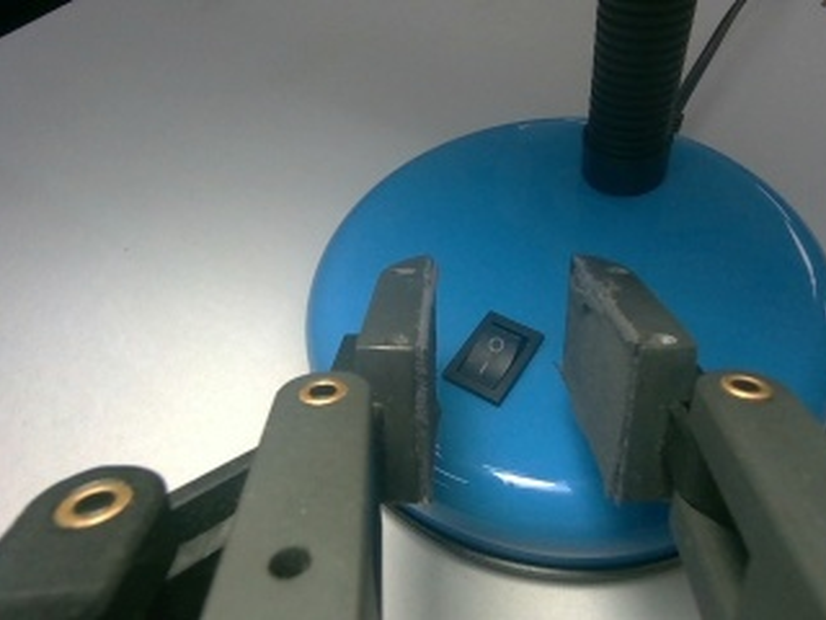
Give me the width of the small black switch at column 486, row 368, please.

15 millimetres

